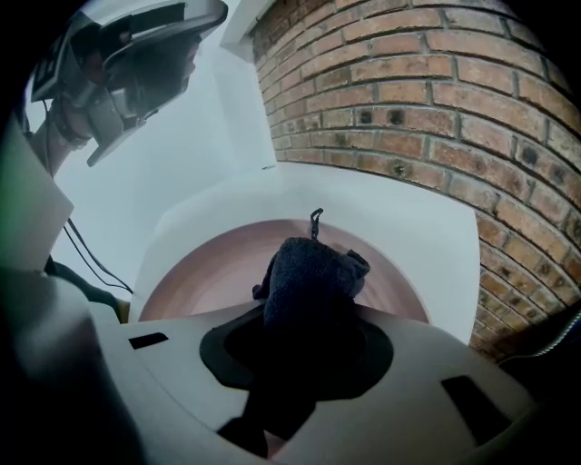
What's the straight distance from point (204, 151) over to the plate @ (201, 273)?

around 60.4 centimetres

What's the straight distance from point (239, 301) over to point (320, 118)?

around 51.8 centimetres

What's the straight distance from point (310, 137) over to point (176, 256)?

around 53.1 centimetres

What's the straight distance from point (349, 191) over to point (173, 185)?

around 68.4 centimetres

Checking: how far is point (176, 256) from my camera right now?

around 21.0 centimetres

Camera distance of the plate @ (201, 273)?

around 14.1 centimetres

